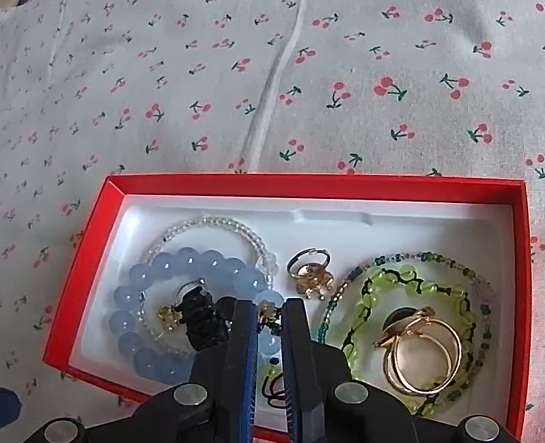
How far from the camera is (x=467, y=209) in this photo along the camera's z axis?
0.140 meters

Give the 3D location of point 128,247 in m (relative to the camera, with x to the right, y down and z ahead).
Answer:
(-0.067, 0.012, 0.188)

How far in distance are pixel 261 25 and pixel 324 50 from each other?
7.1 centimetres

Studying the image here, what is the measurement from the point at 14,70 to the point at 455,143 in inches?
20.43

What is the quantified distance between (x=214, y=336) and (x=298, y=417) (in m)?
0.075

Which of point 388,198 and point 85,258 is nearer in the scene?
point 388,198

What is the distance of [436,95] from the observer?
0.200 m

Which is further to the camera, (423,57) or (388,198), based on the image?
(423,57)

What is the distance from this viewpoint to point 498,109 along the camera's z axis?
18.4cm

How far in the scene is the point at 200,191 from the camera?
17.9cm

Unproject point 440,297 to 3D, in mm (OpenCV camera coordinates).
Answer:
(57, 26, 133)

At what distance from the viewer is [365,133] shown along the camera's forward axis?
8.34 inches

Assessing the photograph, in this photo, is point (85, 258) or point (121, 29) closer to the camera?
point (85, 258)

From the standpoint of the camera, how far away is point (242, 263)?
0.524 ft

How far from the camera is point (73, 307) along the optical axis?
0.168 metres

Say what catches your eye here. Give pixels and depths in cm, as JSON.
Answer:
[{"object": "red box", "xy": [521, 305], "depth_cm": 11.2}]

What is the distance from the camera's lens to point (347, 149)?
0.213m

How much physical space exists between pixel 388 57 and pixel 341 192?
113mm
